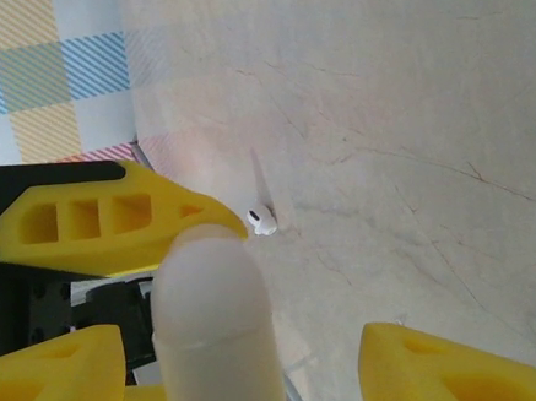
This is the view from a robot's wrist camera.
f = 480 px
Query: In order to align with the earbud at [264, 222], should the arm translate left or right?
Result: right
Query: Quick check: fingertips to the earbud at [264, 222], along the approach axis, how far in millimeters? Leave out the unit.
Result: 206
Query: gap between jaw tips and the case at [214, 348] in millimeters? Leave out the unit.
Result: 6
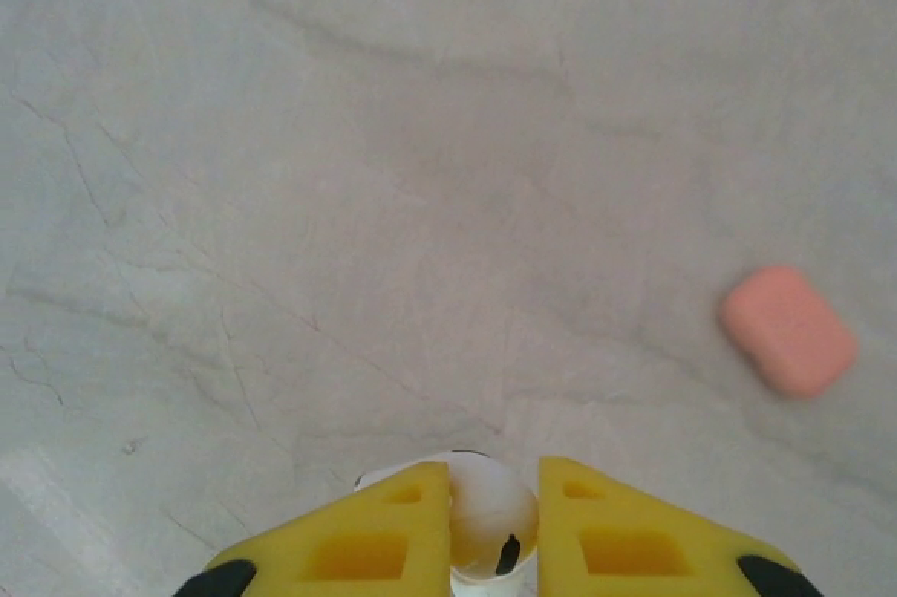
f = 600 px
Query: In order to align with the closed salmon-pink case at [790, 329], should the arm translate left or right?
Result: right
Query: Quick check: fingertips to the closed salmon-pink case at [790, 329], along the approach axis, how far in millimeters? Leave out the unit.
Result: 166
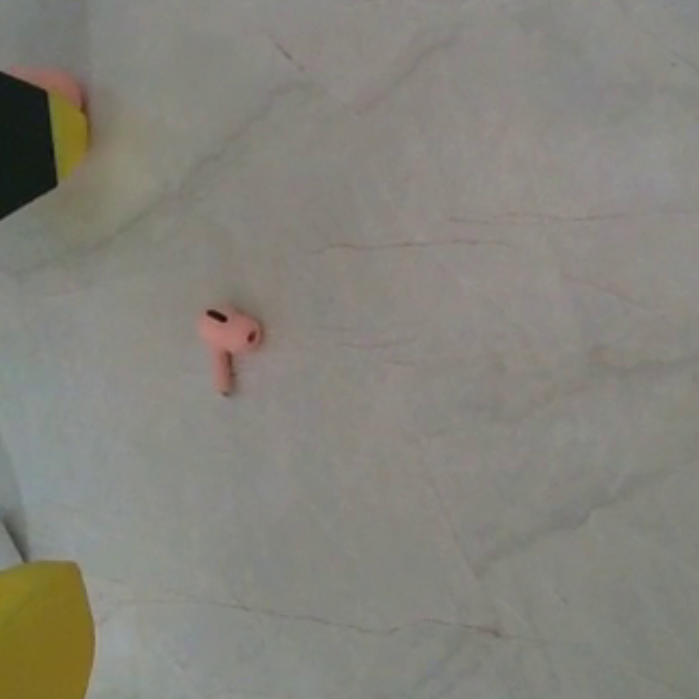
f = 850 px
Query: In order to align with the pink earbud at [226, 340], should the arm translate left or right?
Result: left
Query: Quick check: fingertips to the pink earbud at [226, 340], along the approach axis, how far in millimeters? Leave out the unit.
Result: 184
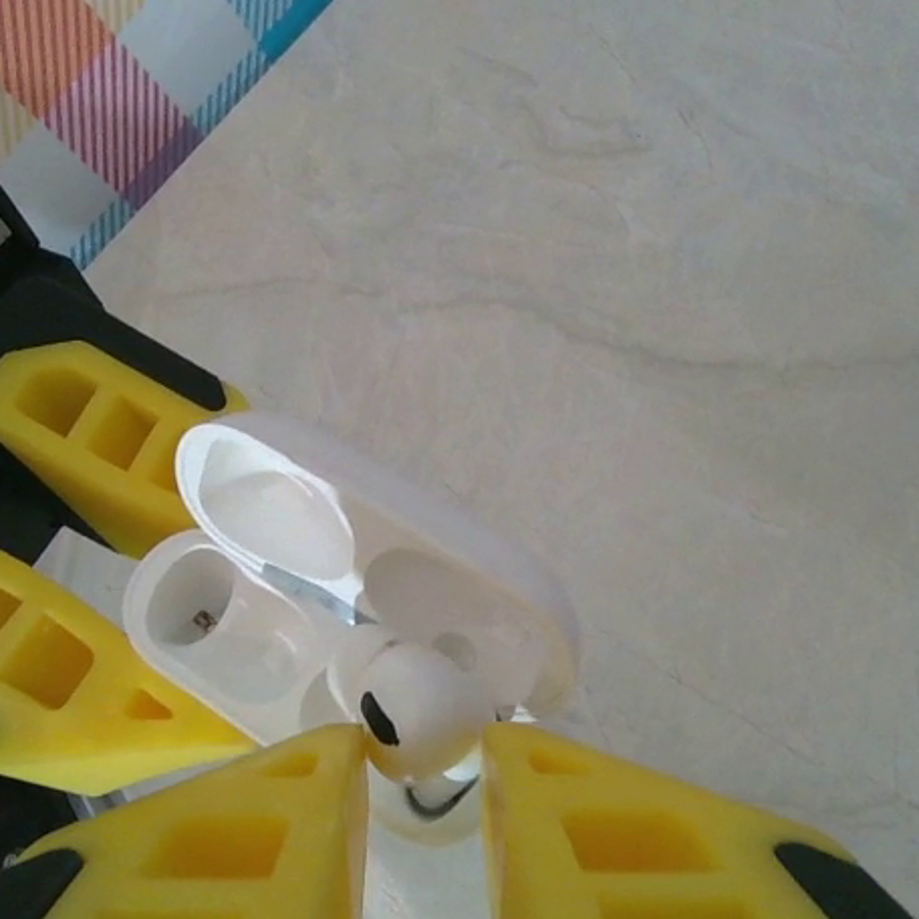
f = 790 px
Query: In order to align with the open case at [238, 605], should the arm translate left or right?
Result: left
Query: Quick check: fingertips to the open case at [238, 605], along the approach axis, how far in millimeters? Leave out the unit.
Result: 25
